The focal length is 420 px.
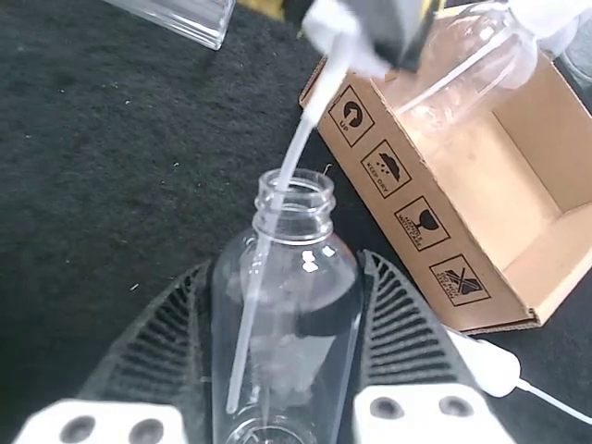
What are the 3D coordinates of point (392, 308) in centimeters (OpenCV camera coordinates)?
(2.6, 2.3, 10.8)

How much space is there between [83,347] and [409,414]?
0.406 ft

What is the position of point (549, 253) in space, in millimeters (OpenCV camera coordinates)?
(144, 20, 235)

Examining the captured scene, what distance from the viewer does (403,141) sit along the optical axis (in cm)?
19.2

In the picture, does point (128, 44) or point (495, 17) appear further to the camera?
point (128, 44)

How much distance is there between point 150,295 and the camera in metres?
0.169

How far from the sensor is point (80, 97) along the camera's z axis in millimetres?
190

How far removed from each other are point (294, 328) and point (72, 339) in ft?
0.295

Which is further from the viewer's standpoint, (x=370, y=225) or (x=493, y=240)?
(x=493, y=240)

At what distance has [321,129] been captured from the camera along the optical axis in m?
0.233

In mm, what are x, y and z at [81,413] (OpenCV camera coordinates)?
(-39, 37, 79)

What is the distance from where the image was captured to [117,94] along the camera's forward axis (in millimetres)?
198

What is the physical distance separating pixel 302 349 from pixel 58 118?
14.6 cm

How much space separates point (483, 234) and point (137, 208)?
199mm

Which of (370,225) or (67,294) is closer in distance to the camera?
(67,294)

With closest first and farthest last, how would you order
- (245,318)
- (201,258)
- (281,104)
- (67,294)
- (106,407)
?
(106,407) → (245,318) → (67,294) → (201,258) → (281,104)

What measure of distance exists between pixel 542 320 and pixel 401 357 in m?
0.115

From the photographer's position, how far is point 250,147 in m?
0.216

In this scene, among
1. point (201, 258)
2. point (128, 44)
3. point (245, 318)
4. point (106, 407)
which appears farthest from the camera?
point (128, 44)

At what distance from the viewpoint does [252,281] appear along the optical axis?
0.115m

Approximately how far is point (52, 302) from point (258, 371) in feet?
0.286

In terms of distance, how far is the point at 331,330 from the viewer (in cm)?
11.8

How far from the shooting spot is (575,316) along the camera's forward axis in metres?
0.265
